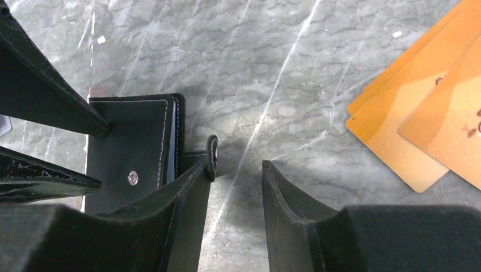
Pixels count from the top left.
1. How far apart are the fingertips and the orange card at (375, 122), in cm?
8.3
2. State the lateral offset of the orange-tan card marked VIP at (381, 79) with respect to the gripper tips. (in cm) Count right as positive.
+8.2
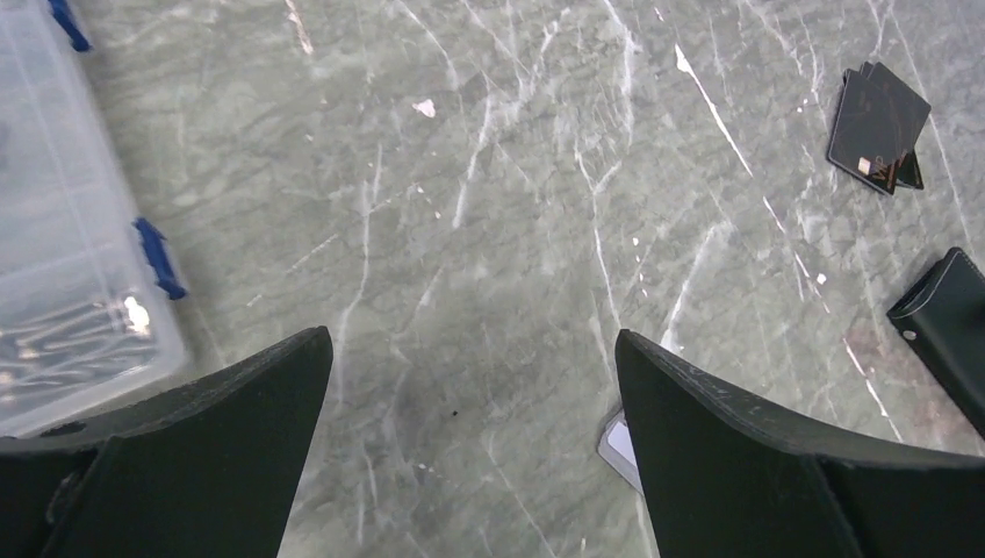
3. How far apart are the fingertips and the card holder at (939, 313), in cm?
31.7
